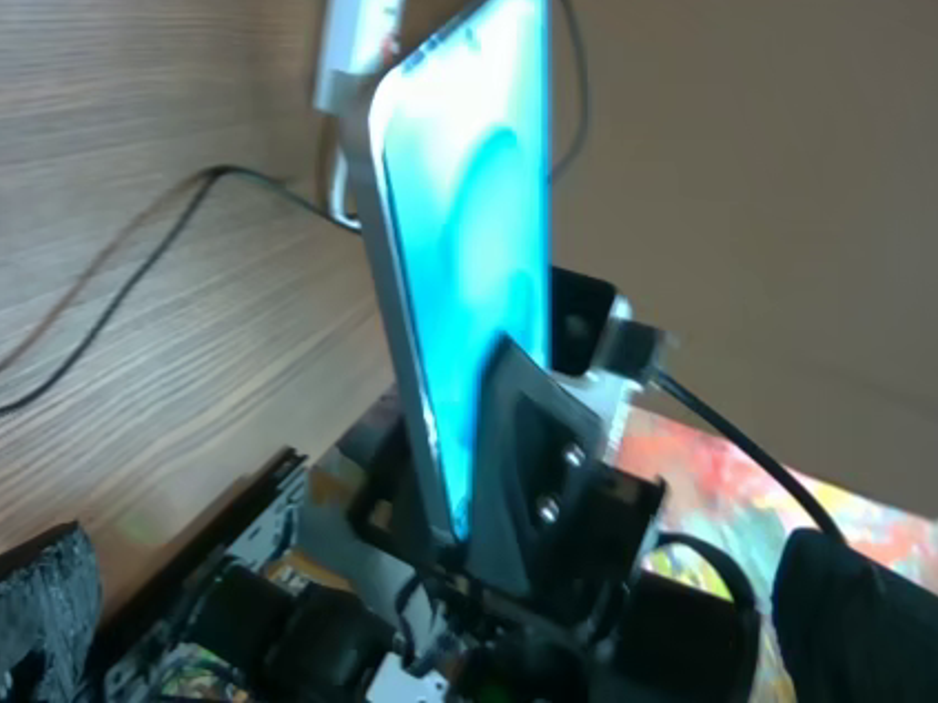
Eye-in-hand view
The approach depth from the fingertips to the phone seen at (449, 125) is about 67mm.
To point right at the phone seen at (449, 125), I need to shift 1mm to the right and 43mm up.
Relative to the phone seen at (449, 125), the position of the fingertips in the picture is lower.
